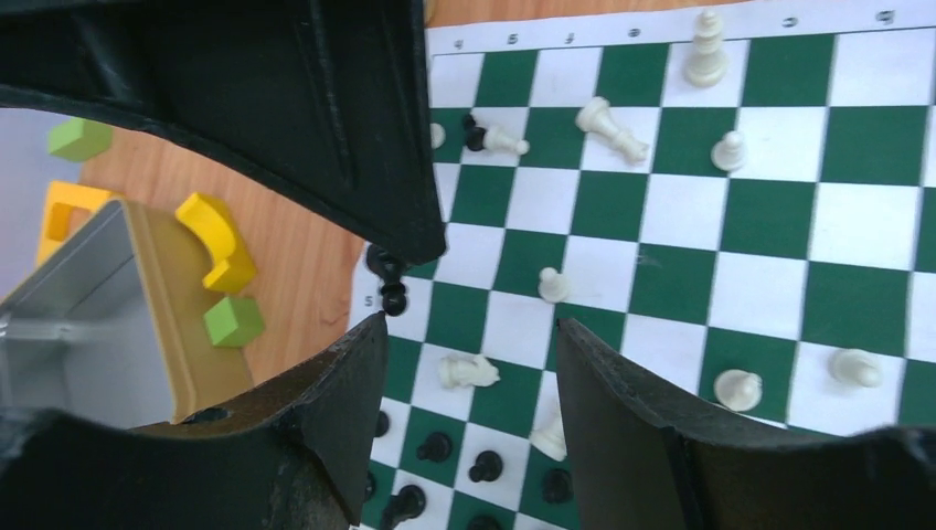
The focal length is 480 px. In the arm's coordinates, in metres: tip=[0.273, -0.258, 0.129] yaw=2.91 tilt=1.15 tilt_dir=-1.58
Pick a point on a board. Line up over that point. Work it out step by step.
Board: pixel (755, 267)
Going straight down, the gripper lands at: (567, 344)
Offset right in the picture ≈ 0.090 m
Offset up in the picture ≈ 0.033 m
Picture right, in the arm's axes = (cos(yaw), sin(yaw)) = (cos(2.91), sin(2.91)) = (-0.973, 0.230)
Picture up, in the arm's axes = (-sin(yaw), cos(yaw)) = (-0.230, -0.973)
Move = offset right · picture right + offset up · picture up = 0.090 · (-0.973, 0.230) + 0.033 · (-0.230, -0.973) = (-0.095, -0.011) m
New position = tip + move = (0.273, -0.258) + (-0.095, -0.011) = (0.178, -0.269) m
Distance to move = √((-0.095)² + (-0.011)²) = 0.096 m
Lined up before the move (within 0.02 m)? 0.096 ≥ 0.02, so no
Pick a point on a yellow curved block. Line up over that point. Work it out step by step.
Yellow curved block: pixel (203, 212)
Going straight down, the gripper lands at: (567, 344)
Offset right in the picture ≈ -0.261 m
Offset up in the picture ≈ 0.099 m
Picture right, in the arm's axes = (cos(yaw), sin(yaw)) = (cos(2.91), sin(2.91)) = (-0.973, 0.230)
Picture up, in the arm's axes = (-sin(yaw), cos(yaw)) = (-0.230, -0.973)
Move = offset right · picture right + offset up · picture up = -0.261 · (-0.973, 0.230) + 0.099 · (-0.230, -0.973) = (0.231, -0.156) m
New position = tip + move = (0.273, -0.258) + (0.231, -0.156) = (0.504, -0.414) m
Distance to move = √(0.231² + (-0.156)²) = 0.279 m
Lined up before the move (within 0.02 m)? 0.279 ≥ 0.02, so no
